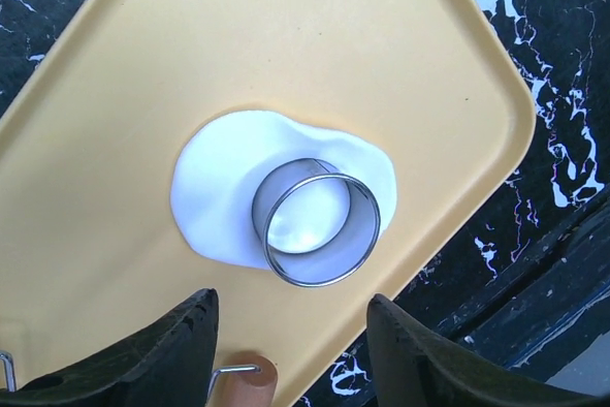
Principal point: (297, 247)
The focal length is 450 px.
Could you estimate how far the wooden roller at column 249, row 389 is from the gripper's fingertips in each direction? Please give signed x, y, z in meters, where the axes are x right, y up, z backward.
(-0.025, -0.063, -0.103)

